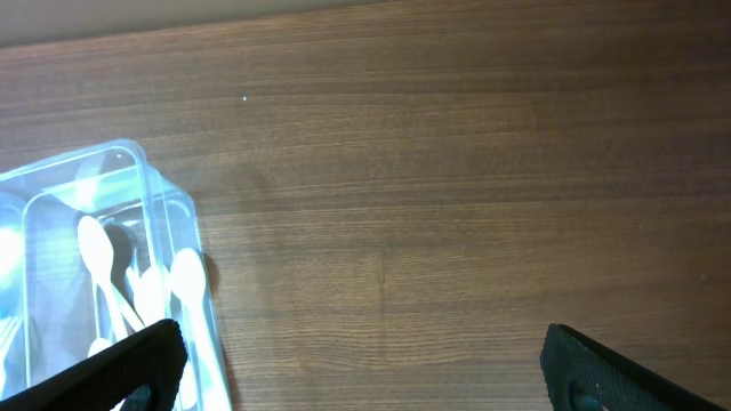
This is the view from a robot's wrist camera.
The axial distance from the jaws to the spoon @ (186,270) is 8.4 inches.
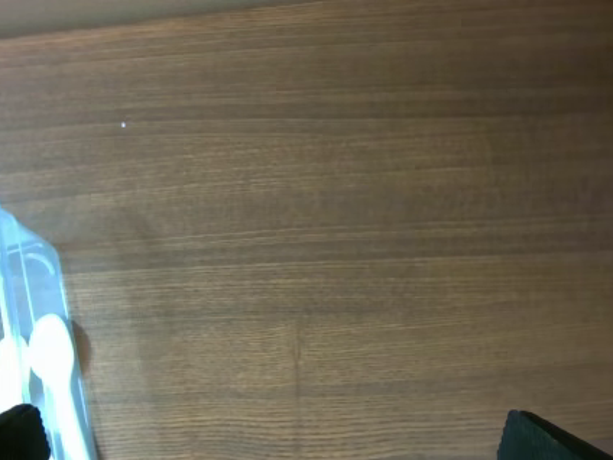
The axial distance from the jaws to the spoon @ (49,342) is 8.4 inches.
